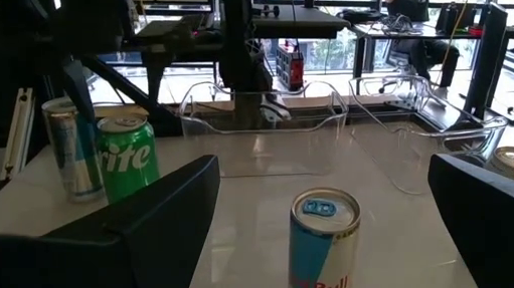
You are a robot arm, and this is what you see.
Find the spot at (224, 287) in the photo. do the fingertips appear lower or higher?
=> Higher
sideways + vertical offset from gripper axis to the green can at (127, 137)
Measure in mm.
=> Left by 219 mm, then down by 115 mm
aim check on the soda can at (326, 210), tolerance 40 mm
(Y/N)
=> N
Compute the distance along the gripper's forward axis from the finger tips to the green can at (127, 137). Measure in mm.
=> 267 mm
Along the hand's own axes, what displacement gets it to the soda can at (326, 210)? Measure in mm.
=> Right by 12 mm, then down by 100 mm, then forward by 108 mm
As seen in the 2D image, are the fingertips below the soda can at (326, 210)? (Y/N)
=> N
